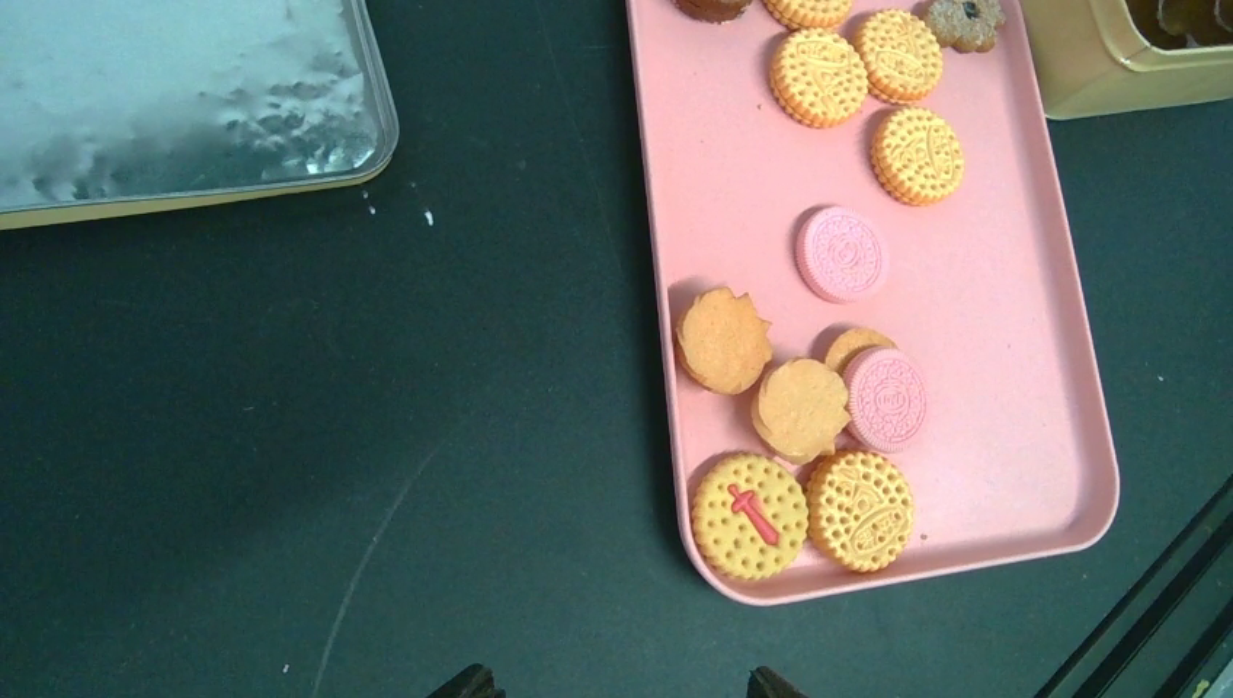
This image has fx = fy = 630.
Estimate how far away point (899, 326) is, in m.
0.29
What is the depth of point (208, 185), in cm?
21.8
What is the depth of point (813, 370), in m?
0.25
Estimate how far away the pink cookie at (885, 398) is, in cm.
26.4
